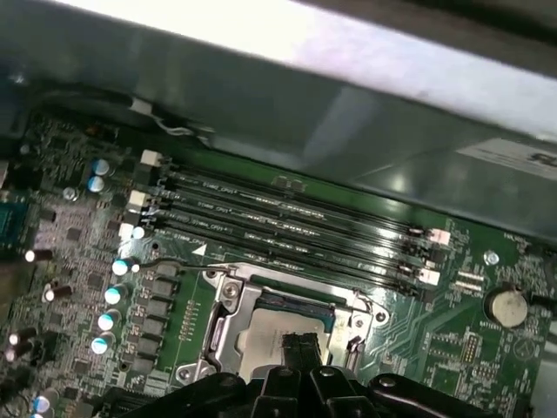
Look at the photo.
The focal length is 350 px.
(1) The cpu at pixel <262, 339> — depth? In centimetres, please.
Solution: Roughly 17.6cm from the viewpoint.
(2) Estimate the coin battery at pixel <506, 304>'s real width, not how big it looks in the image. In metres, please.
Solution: I'd say 0.022m.
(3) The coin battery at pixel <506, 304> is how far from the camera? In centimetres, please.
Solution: About 18.4cm.
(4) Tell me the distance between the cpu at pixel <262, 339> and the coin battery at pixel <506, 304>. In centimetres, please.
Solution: Somewhere around 13.2cm.
